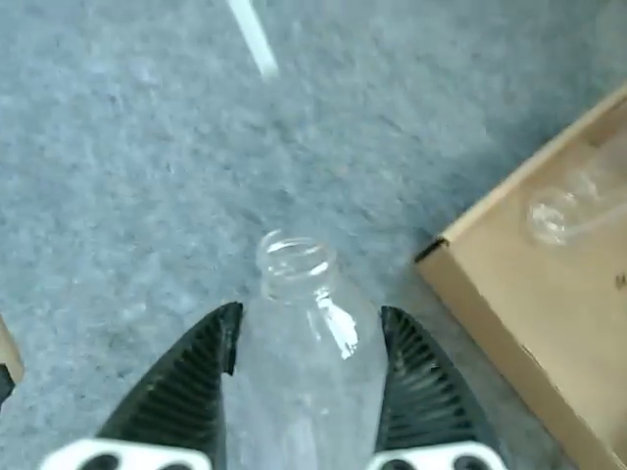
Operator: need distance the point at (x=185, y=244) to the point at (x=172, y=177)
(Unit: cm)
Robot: 4 centimeters
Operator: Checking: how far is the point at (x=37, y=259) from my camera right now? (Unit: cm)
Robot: 20 centimeters
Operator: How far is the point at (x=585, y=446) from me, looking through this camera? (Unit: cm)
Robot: 19 centimeters
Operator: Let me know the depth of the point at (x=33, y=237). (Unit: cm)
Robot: 21 centimeters
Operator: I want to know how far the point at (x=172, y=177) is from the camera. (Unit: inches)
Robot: 9 inches
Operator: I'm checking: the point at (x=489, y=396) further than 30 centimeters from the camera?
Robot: nope
